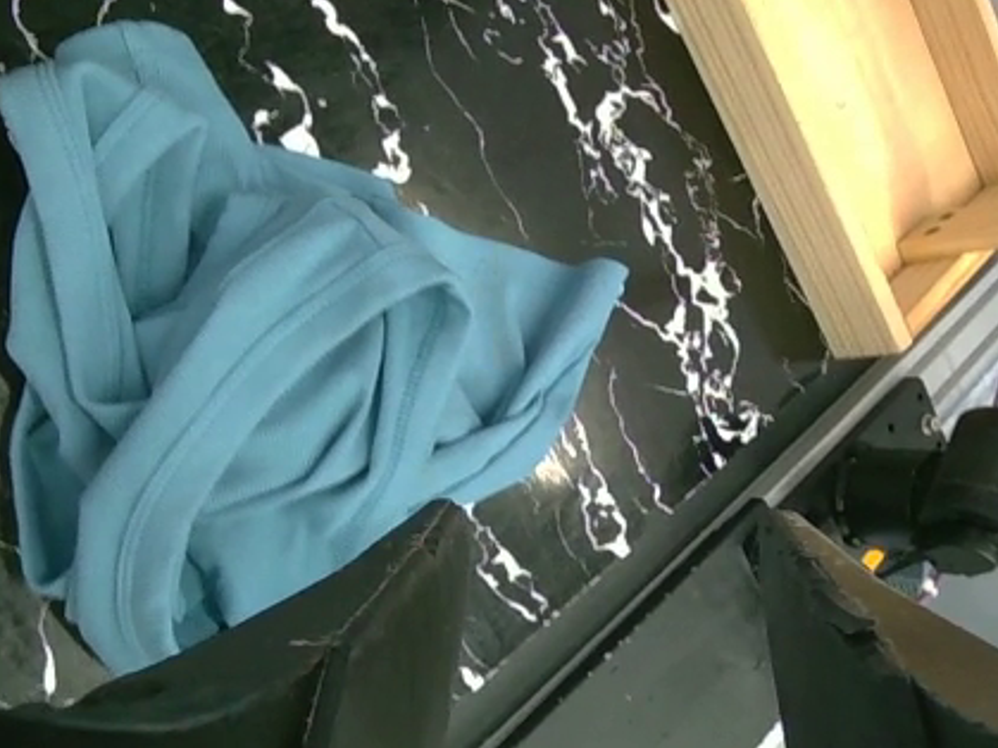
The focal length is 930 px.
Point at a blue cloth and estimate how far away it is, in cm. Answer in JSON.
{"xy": [270, 358], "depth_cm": 32.6}
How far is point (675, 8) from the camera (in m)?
0.535
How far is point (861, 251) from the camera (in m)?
0.554
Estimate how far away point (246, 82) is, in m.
0.389
